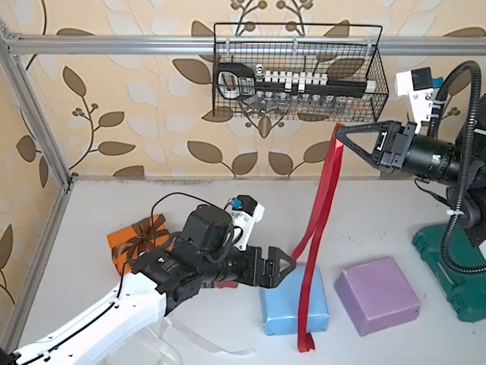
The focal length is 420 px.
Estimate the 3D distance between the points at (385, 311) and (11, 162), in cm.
92.4
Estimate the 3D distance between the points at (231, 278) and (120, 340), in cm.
21.3
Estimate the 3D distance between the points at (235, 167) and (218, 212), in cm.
64.0
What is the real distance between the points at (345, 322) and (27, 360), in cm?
69.0
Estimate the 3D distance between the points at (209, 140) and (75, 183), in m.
0.425
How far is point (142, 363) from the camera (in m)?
0.895
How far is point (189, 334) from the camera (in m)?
0.926
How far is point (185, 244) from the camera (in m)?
0.605
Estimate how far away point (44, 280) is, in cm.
102.2
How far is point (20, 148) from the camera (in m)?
1.036
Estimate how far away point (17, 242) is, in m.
1.017
